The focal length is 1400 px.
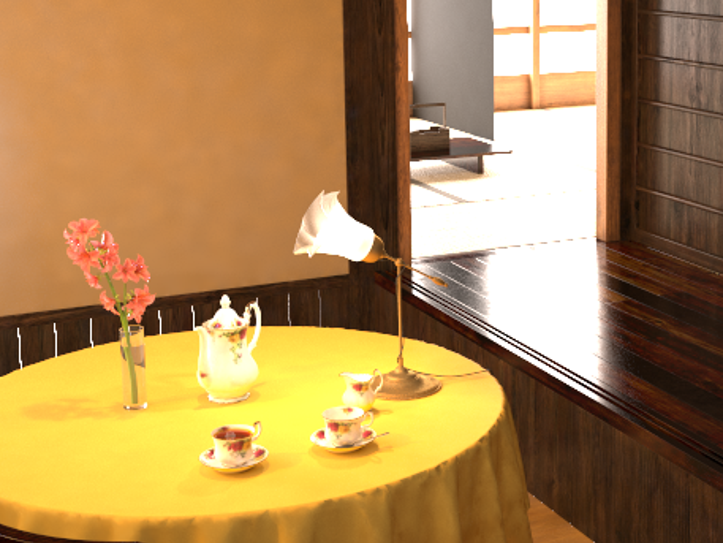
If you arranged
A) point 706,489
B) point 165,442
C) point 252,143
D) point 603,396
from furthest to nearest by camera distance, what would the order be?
1. point 252,143
2. point 603,396
3. point 706,489
4. point 165,442

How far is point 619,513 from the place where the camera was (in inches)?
159

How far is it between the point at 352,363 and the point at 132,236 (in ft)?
6.15

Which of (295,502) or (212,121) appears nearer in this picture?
(295,502)

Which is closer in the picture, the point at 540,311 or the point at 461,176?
the point at 540,311

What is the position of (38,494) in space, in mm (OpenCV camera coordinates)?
(-635, 439, 2937)

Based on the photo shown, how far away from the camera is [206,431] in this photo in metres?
3.25

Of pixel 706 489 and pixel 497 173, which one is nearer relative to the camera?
pixel 706 489

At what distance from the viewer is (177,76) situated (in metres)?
5.26

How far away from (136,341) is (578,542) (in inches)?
62.0

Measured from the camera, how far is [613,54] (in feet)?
19.3

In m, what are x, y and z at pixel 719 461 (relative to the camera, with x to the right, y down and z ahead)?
(0.92, 0.49, 3.61)

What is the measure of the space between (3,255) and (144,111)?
0.71 metres

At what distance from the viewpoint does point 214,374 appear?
11.1ft

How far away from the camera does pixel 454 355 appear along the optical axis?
3.72 m

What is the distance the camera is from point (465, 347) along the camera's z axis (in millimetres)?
4932

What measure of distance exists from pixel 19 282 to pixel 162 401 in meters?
1.94

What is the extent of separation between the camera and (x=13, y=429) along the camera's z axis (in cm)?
331

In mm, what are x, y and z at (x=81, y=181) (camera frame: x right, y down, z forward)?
(-1008, -332, 5225)

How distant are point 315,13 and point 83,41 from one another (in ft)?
2.88

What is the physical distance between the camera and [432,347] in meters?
3.80

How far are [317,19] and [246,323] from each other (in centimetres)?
224

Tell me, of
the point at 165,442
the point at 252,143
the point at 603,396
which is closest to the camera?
the point at 165,442
